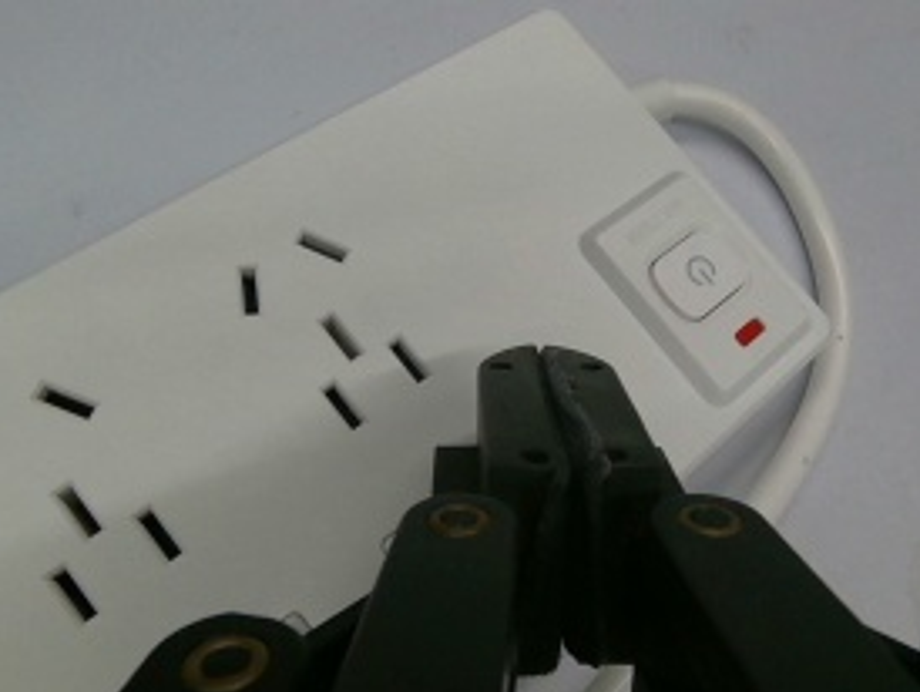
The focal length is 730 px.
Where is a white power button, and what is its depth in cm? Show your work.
Pixel: (700, 270)
Edges: (679, 246), (722, 301)
Apparent size = sqrt((722 - 679)^2 + (301 - 246)^2) = 70 px
Physical size ≈ 1.2 cm
Depth = focal length * physical size / apparent size = 730 * 1.2 / 70 = 12.5 cm
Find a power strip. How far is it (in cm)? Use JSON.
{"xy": [125, 461], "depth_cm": 10.1}
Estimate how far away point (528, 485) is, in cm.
7.8
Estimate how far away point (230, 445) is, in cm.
10.5
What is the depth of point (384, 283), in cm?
11.7
